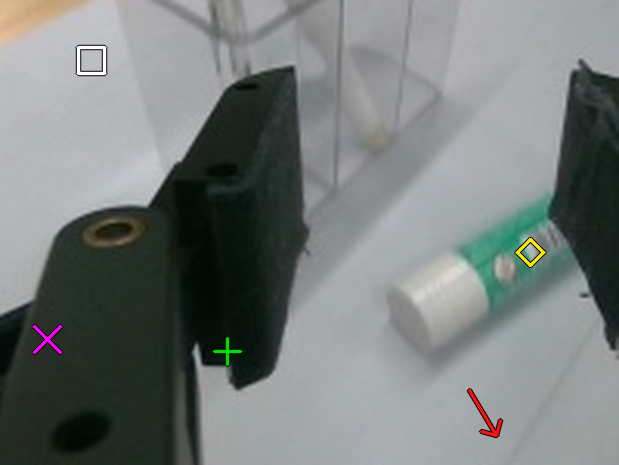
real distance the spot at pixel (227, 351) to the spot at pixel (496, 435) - 6.0 inches.
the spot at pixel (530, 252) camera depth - 9.2 inches.
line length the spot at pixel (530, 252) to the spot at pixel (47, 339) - 7.7 inches.
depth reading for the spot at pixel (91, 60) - 13.2 inches.
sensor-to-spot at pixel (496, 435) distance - 8.6 inches.
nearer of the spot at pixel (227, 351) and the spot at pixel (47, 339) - The spot at pixel (47, 339).
